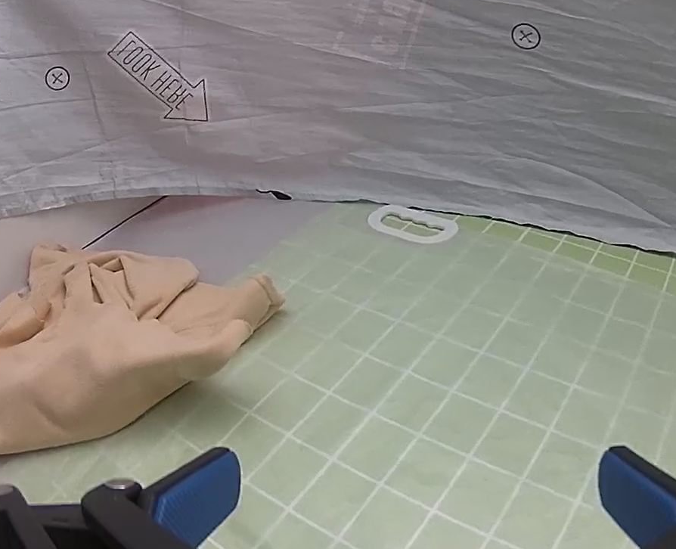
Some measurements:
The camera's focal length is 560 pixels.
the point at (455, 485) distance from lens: 12.7 inches
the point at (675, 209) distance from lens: 19.4 inches
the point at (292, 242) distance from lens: 22.7 inches
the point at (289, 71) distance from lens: 23.6 inches
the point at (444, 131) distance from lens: 23.1 inches
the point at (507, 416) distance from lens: 14.3 inches
